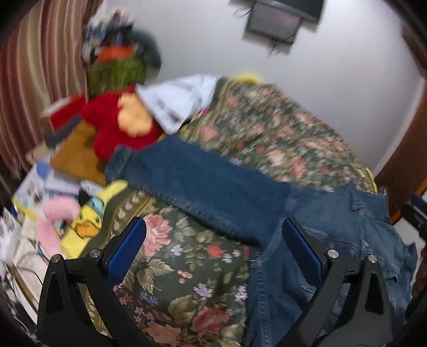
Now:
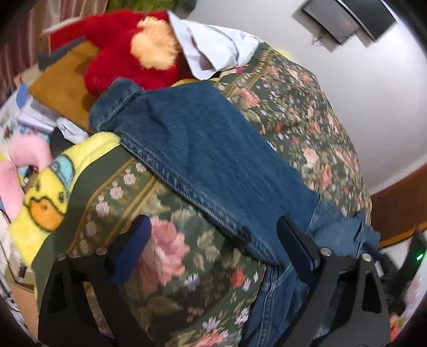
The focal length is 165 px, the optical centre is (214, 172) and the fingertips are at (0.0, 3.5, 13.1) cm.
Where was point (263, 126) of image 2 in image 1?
[224, 148]
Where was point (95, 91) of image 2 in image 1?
[104, 158]
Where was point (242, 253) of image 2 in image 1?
[214, 233]
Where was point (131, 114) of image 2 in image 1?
[131, 167]
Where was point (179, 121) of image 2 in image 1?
[158, 164]
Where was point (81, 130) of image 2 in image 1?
[100, 186]
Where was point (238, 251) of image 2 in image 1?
[211, 231]
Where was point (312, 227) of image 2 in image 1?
[289, 210]
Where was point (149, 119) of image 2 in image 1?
[141, 167]
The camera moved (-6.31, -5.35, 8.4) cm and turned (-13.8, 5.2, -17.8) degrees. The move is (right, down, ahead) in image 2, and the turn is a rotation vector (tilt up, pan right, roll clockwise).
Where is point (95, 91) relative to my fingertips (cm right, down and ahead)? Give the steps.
Same point in image 1: (104, 158)
Lens distortion: too large to triangulate
Estimated depth ≈ 18.8 cm
Right of the camera ≈ -19.1 cm
Down from the camera ≈ -13.0 cm
Offset = (right, down, depth) - fingertips = (-19.1, -13.0, 18.8) - (0.0, 3.5, 13.1) = (-19.1, -16.5, 5.7) cm
Between the fingers? no
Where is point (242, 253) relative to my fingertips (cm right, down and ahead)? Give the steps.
Same point in image 1: (214, 233)
Lens distortion: too large to triangulate
Estimated depth ≈ 13.8 cm
Right of the camera ≈ 2.6 cm
Down from the camera ≈ 7.6 cm
Offset = (right, down, depth) - fingertips = (2.6, 7.6, 13.8) - (0.0, 3.5, 13.1) = (2.6, 4.1, 0.7) cm
Between the fingers? no
